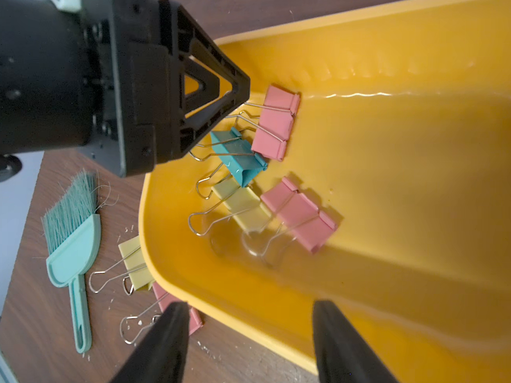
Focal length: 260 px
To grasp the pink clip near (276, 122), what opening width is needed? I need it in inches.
1.1 in
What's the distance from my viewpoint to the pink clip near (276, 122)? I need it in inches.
8.4 in
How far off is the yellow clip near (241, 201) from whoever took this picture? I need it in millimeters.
213 mm
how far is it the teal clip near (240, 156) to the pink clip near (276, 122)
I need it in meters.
0.039 m
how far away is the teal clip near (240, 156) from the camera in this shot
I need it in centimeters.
22.2 cm
